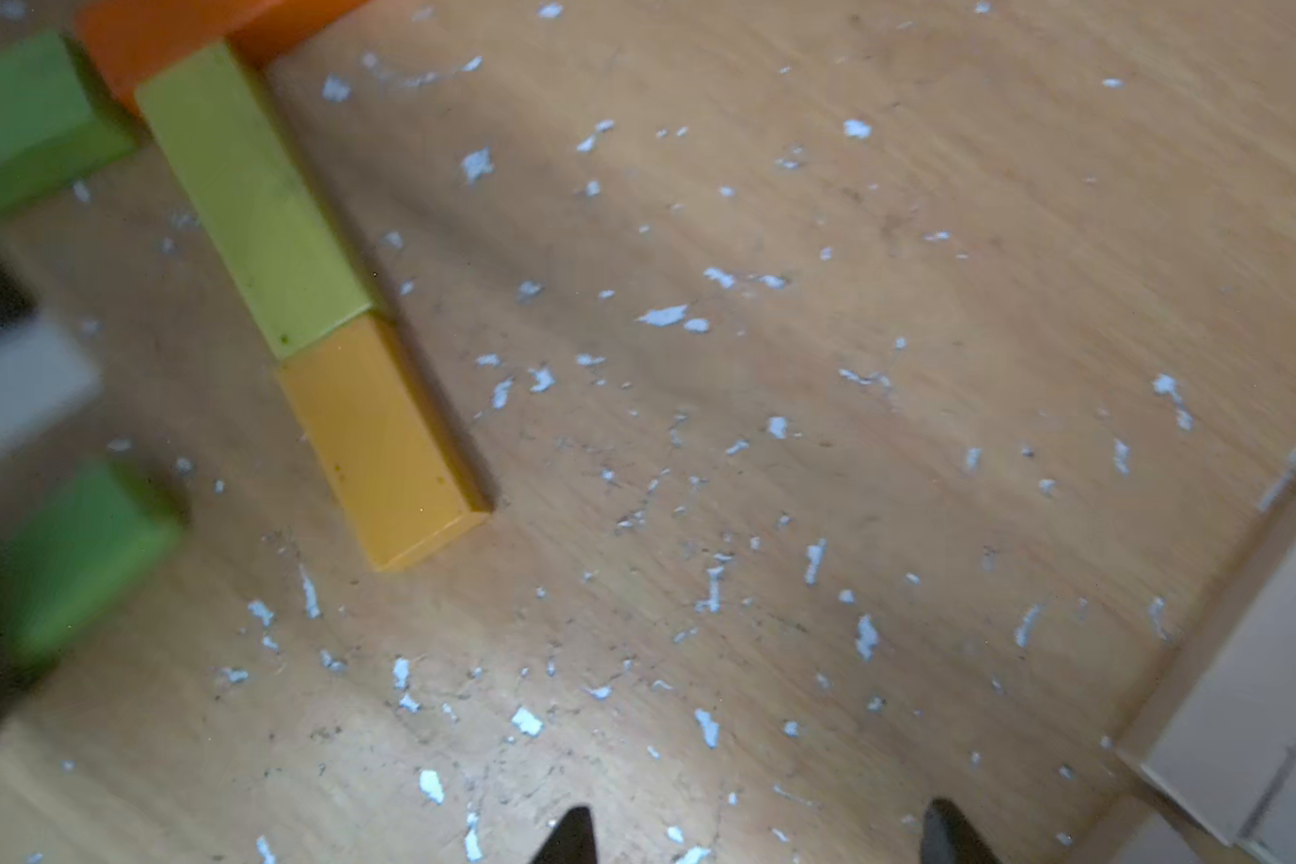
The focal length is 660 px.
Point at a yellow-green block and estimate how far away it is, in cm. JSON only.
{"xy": [208, 110], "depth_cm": 18.8}
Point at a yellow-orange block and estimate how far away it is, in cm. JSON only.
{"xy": [371, 419], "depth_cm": 17.5}
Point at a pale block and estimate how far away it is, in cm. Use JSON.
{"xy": [1272, 652], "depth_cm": 17.3}
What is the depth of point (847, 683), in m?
0.183
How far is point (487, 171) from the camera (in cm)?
20.0
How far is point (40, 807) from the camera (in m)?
0.176
